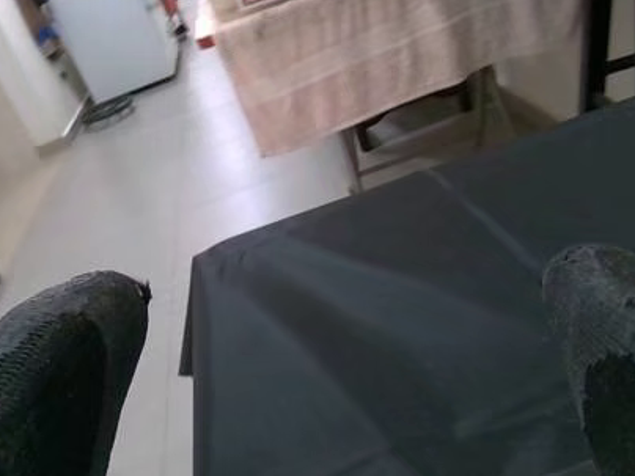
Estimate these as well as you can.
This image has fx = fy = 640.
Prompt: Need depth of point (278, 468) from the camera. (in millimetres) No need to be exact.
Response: 217 mm, roughly.

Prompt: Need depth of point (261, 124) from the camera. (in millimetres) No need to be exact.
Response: 931 mm, roughly.

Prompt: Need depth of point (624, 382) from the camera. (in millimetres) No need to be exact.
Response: 77 mm, roughly.

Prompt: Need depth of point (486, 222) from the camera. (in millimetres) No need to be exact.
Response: 303 mm, roughly.

